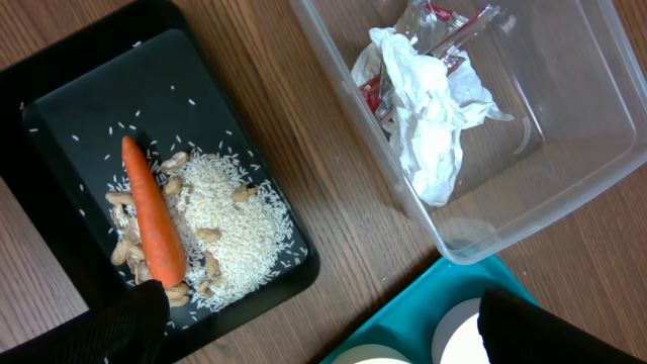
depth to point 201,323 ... 30.8 centimeters
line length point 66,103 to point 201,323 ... 23.4 centimeters
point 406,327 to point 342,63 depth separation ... 11.6 centimeters
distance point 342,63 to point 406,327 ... 26.1 centimeters
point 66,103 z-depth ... 29.0 centimeters
